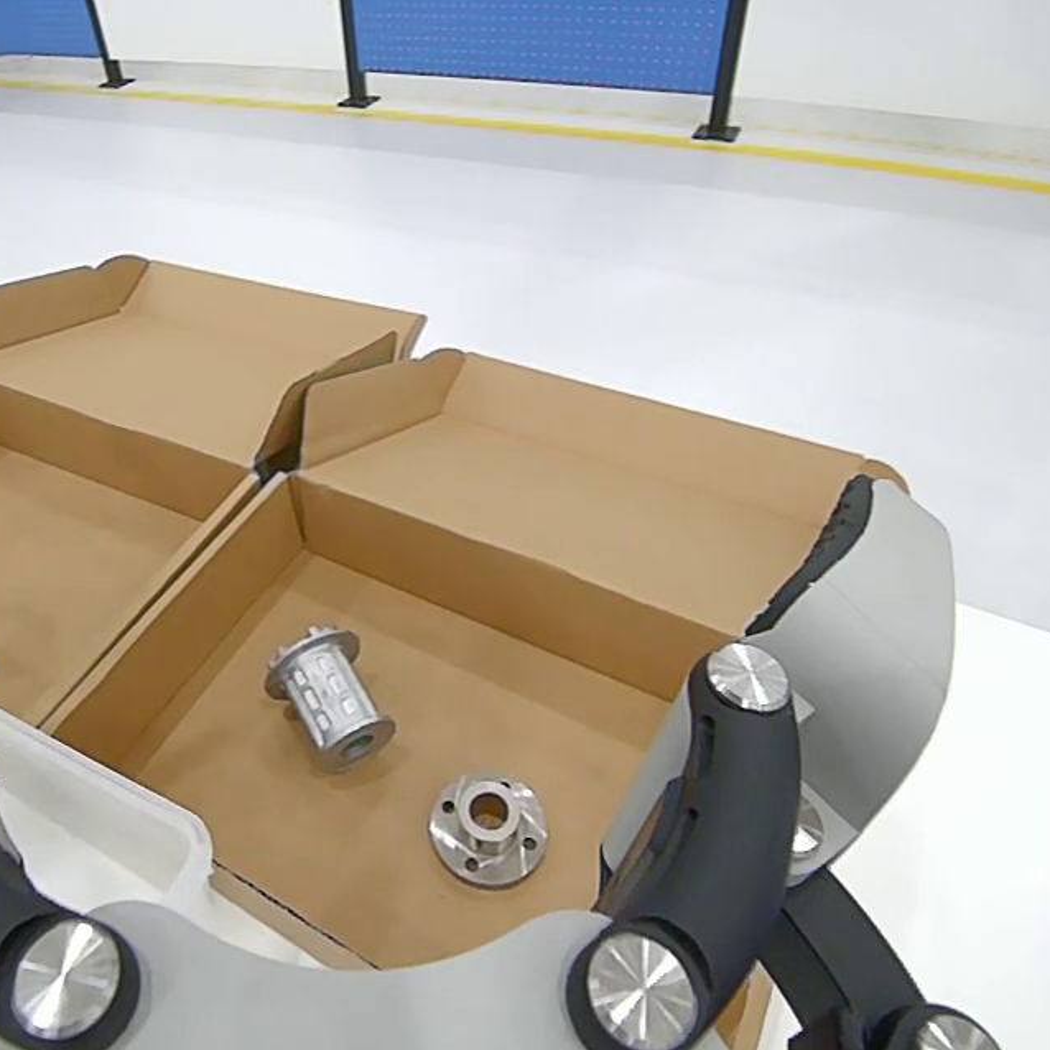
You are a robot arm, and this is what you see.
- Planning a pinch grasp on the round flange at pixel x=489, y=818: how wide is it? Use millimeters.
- The physical width of the round flange at pixel x=489, y=818 comes out to 57 mm.
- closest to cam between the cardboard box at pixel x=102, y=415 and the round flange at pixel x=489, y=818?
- Of the round flange at pixel x=489, y=818 and the cardboard box at pixel x=102, y=415, the one nearer the lens is the round flange.
